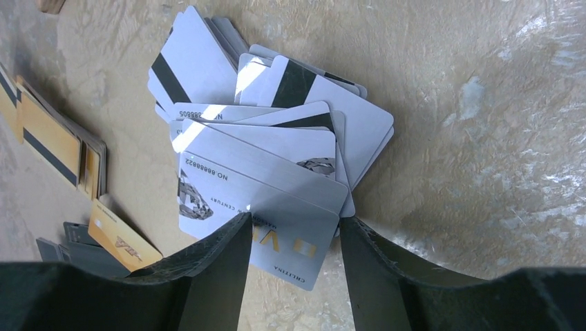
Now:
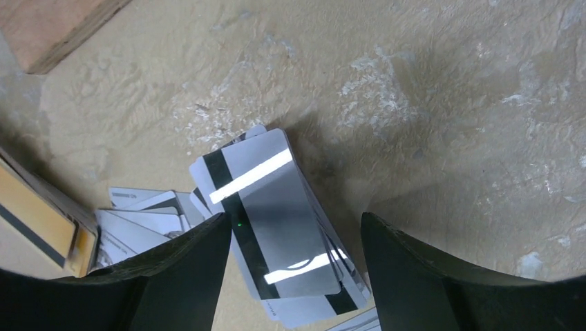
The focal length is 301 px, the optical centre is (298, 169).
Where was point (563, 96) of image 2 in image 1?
out of view
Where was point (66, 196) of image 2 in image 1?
[81, 127]
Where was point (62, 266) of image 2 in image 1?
[75, 185]
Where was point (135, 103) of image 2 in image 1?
[119, 20]
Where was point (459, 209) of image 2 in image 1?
[392, 46]
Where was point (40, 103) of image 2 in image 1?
[57, 43]
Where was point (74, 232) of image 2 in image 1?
[81, 149]
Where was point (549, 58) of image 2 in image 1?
out of view
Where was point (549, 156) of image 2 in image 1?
out of view
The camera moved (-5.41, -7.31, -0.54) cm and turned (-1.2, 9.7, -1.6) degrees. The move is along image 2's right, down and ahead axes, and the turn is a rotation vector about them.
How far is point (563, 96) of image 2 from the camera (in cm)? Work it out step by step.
Match in image 1: out of view, so can't triangulate
Depth: about 11.3 cm
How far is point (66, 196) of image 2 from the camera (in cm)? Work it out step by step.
Match in image 1: (81, 127)
Lens distortion: small
With the camera's turn undone = (81, 127) rotated by (1.2, -9.7, 1.6) degrees = (-8, 106)
Shift in y = 106 - 196 = -90 px
Pixels from centre = 106 - 169 = -63 px
Depth = (focal length * move down - pixels from centre * move ahead) / shift = (301 * (-7.31) - (-63) * (-0.54)) / (-90) = (-2200.31 - 34.02) / (-90) = -2234.33 / (-90) = 24.8 cm
